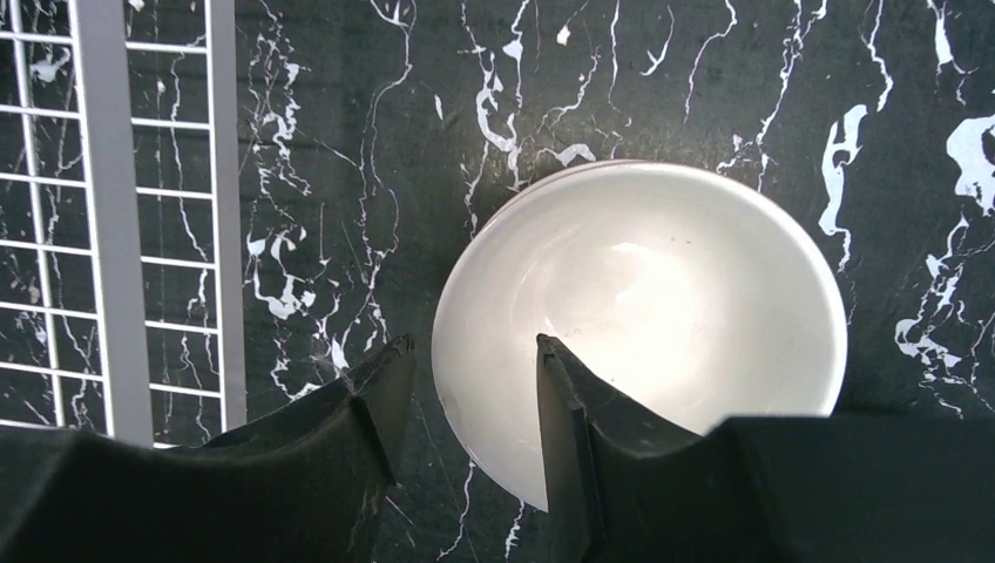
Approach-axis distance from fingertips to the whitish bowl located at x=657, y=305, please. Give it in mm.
Roughly 36 millimetres.
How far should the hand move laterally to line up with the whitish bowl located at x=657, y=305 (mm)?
About 69 millimetres right.
